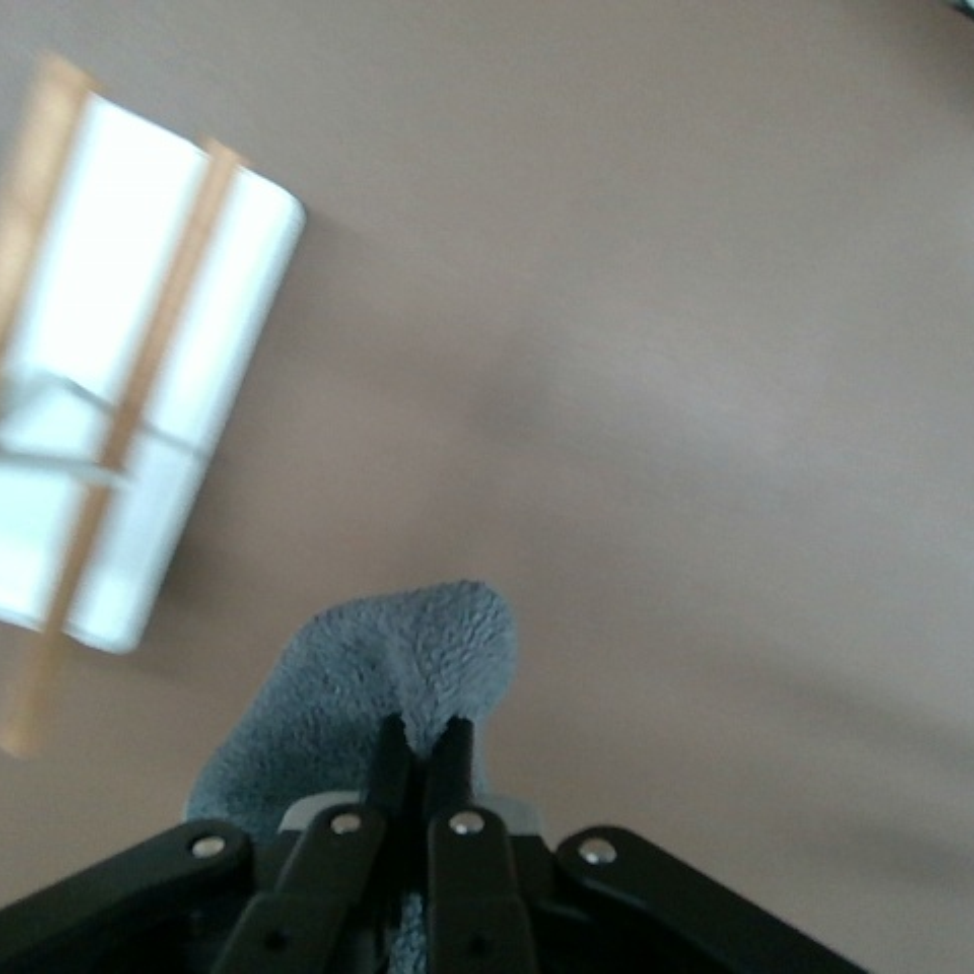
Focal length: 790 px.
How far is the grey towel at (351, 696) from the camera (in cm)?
16.6
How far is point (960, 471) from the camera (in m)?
0.48
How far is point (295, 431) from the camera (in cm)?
39.0
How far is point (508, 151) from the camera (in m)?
0.37
